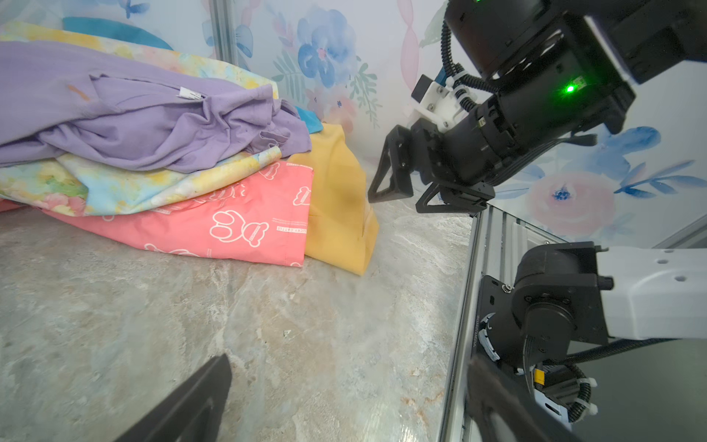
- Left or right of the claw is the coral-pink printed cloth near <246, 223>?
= left
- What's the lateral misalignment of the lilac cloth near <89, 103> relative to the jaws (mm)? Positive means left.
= 252
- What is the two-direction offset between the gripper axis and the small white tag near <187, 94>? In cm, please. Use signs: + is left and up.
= (21.0, 8.8)
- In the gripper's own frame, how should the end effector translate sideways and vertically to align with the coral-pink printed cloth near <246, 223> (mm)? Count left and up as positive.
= (125, -49)
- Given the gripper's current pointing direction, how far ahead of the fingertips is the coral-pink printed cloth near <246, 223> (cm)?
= 22.2
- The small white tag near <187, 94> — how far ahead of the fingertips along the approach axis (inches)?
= 12.3
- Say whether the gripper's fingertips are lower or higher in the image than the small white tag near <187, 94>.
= lower
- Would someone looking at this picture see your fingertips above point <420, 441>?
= yes
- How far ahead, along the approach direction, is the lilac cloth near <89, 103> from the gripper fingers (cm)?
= 21.2
